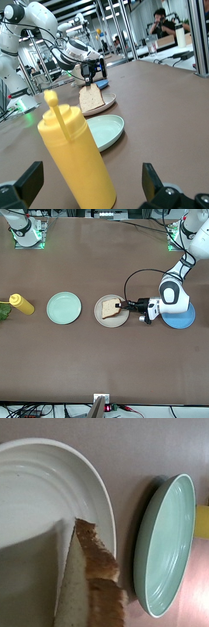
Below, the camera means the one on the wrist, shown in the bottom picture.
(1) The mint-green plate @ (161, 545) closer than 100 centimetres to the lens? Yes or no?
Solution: yes
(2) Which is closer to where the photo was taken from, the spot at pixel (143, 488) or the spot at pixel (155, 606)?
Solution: spot at pixel (143, 488)
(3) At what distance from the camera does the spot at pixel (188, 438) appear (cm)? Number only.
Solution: 52.9
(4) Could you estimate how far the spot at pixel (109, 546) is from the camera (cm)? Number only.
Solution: 28.9
